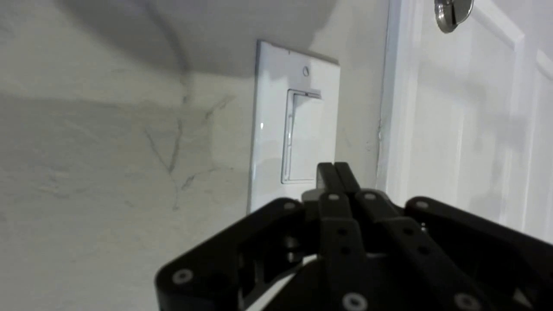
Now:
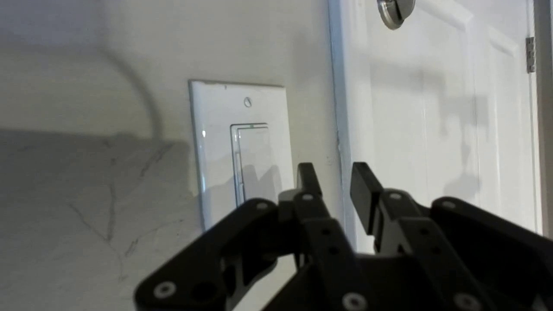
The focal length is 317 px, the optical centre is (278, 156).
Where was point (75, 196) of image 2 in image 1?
[150, 123]
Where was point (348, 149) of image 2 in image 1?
[388, 138]
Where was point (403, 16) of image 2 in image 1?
[457, 21]
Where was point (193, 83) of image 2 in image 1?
[262, 42]
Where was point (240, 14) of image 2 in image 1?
out of view
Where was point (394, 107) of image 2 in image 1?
[435, 110]
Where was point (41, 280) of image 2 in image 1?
[111, 192]
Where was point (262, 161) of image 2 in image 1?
[310, 129]
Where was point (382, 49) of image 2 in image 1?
[432, 49]
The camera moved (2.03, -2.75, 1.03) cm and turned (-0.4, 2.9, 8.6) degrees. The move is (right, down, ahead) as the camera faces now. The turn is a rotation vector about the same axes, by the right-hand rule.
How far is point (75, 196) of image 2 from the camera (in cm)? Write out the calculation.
Match in image 1: (150, 123)
Lens distortion: small
Corrected for the turn = (150, 123) rotated by (0.4, -2.9, -8.6) degrees = (127, 141)
Shift in y = 141 - 196 = -55 px
Pixels from centre = 141 - 156 = -15 px
Depth = (focal length * move down - pixels from centre * move ahead) / shift = (317 * (-2.75) - (-15) * 1.03) / (-55) = (-871.75 - (-15.45)) / (-55) = -856.3 / (-55) = 15.6 cm
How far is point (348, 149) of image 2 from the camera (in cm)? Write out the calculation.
Match in image 1: (388, 138)
Lens distortion: small
Corrected for the turn = (388, 138) rotated by (0.4, -2.9, -8.6) degrees = (366, 121)
Shift in y = 121 - 149 = -28 px
Pixels from centre = 121 - 156 = -35 px
Depth = (focal length * move down - pixels from centre * move ahead) / shift = (317 * (-2.75) - (-35) * 1.03) / (-28) = (-871.75 - (-36.05)) / (-28) = -835.7 / (-28) = 29.8 cm
